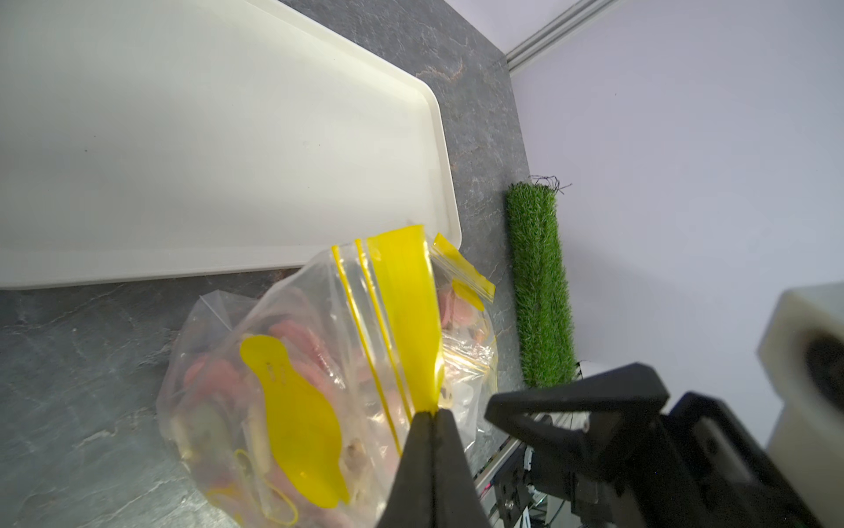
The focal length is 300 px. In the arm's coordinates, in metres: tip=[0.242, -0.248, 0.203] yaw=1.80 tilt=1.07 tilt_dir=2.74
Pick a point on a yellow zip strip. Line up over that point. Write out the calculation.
Yellow zip strip: pixel (379, 316)
Spot straight below the gripper: (239, 394)
Gap right in the image: about -0.020 m (measured parallel to the ground, though from here the point appears right of the landing spot)
Gap up in the image: about 0.031 m
Image right, in the arm's axes = (cos(yaw), sin(yaw)) = (cos(1.80), sin(1.80)) = (-0.227, 0.974)
Image up, in the arm's axes = (-sin(yaw), cos(yaw)) = (-0.974, -0.227)
Move = gap right * image right + gap up * image up = -0.020 * (-0.227, 0.974) + 0.031 * (-0.974, -0.227) = (-0.026, -0.027) m
Target = tip + move = (0.242, -0.248) + (-0.026, -0.027) = (0.216, -0.275) m
Length of the move = sqrt((-0.026)^2 + (-0.027)^2) = 0.037 m
Lined up before moving (within 0.02 m)? 0.037 >= 0.02, so no
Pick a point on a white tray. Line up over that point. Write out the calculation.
White tray: pixel (212, 140)
Spot straight below the gripper: (239, 394)
Gap right in the image: about -0.051 m
Gap up in the image: about 0.171 m
Image right, in the arm's axes = (cos(yaw), sin(yaw)) = (cos(1.80), sin(1.80)) = (-0.227, 0.974)
Image up, in the arm's axes = (-sin(yaw), cos(yaw)) = (-0.974, -0.227)
Move = gap right * image right + gap up * image up = -0.051 * (-0.227, 0.974) + 0.171 * (-0.974, -0.227) = (-0.155, -0.088) m
Target = tip + move = (0.242, -0.248) + (-0.155, -0.088) = (0.087, -0.336) m
Length of the move = sqrt((-0.155)^2 + (-0.088)^2) = 0.178 m
Lined up before moving (within 0.02 m)? 0.178 >= 0.02, so no
